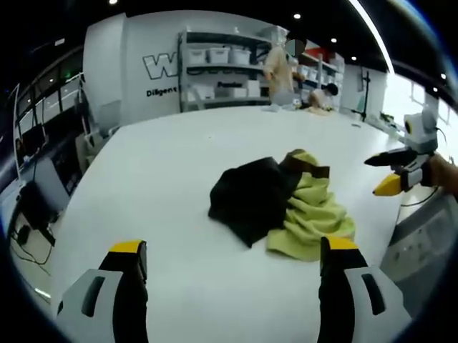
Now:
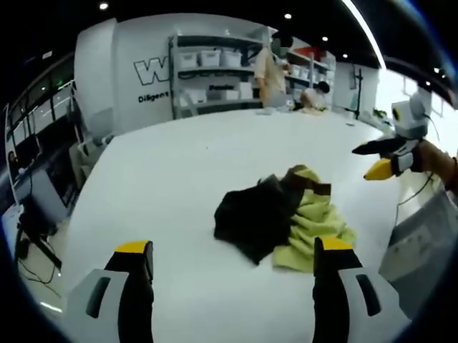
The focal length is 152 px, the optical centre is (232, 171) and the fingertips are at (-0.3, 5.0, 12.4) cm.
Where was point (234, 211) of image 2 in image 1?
[230, 190]
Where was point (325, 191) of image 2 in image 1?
[323, 174]
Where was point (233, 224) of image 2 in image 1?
[229, 204]
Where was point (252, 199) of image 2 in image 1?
[249, 177]
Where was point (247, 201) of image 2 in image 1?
[243, 180]
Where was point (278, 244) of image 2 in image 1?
[272, 227]
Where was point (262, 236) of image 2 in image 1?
[257, 218]
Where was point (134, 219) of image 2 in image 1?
[132, 204]
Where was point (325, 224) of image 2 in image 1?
[324, 209]
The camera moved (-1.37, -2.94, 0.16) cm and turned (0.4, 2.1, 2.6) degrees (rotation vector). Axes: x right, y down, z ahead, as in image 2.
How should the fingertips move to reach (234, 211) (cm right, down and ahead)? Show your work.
In image 1: (230, 190)
Lens distortion: small
With the camera's turn undone = (230, 190) rotated by (-0.4, -2.1, -2.6) degrees = (225, 191)
Parallax in y = 191 - 211 = -20 px
Pixels from centre = 191 - 171 = 20 px
Depth = (focal length * move down - pixels from centre * move ahead) / parallax = (152 * (-2.94) - 20 * 0.16) / (-20) = (-446.88 - 3.2) / (-20) = -450.08 / (-20) = 22.5 cm
Right of the camera: about 0.3 cm
Down from the camera: about 6.1 cm
Offset = (right, down, depth) - fingertips = (0.3, 6.1, 22.5) - (-0.3, 5.0, 12.4) = (0.6, 1.1, 10.1) cm
Is that point where the fingertips would close? no
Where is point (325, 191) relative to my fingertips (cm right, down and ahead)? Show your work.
In image 1: (323, 174)
Lens distortion: too large to triangulate
Depth: about 19.3 cm
Right of the camera: about 13.7 cm
Down from the camera: about 3.0 cm
Offset = (right, down, depth) - fingertips = (13.7, 3.0, 19.3) - (-0.3, 5.0, 12.4) = (14.0, -2.0, 6.9) cm
Is that point where the fingertips would close? no
